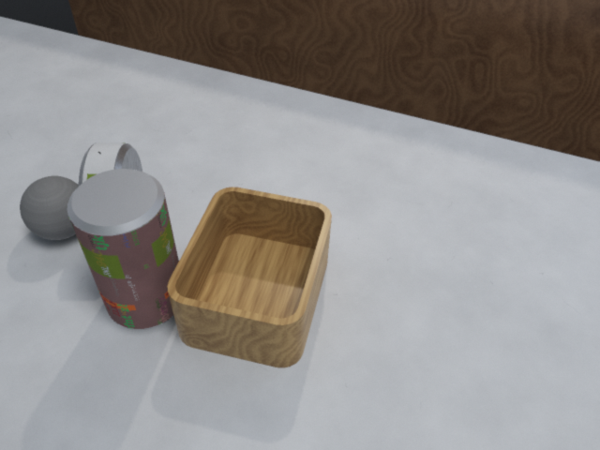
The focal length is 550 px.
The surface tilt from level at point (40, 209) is 48°.
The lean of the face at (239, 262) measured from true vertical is 90°.
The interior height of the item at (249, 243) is 2.2 inches.
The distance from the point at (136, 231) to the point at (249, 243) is 6.1 inches.
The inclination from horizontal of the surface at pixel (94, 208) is 0°.
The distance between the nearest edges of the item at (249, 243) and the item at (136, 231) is 0.2 inches.
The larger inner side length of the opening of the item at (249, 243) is 4.6 inches.
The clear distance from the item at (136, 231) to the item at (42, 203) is 2.4 inches.
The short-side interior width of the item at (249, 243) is 3.7 inches.
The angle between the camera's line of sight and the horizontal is 46°.
